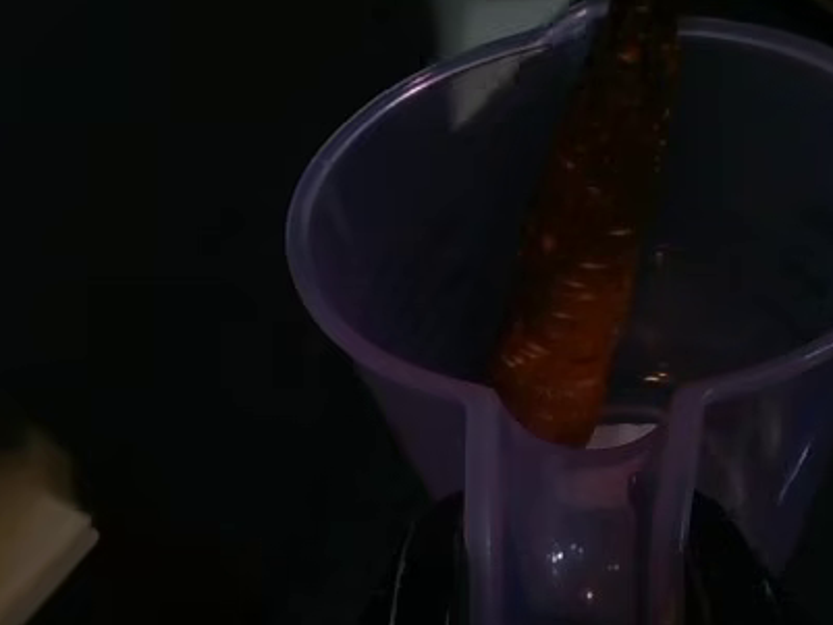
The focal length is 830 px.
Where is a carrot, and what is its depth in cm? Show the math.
Location: (588, 231)
Edges: (547, 160), (657, 192)
Span in the image = sqrt((657 - 547)**2 + (192 - 160)**2) = 115 px
Actual span ~ 1.6 cm
Depth = focal length * actual span / span in the image = 830 * 1.6 / 115 = 11.5 cm
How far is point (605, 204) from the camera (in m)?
0.107
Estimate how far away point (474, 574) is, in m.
0.085
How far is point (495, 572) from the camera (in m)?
0.084
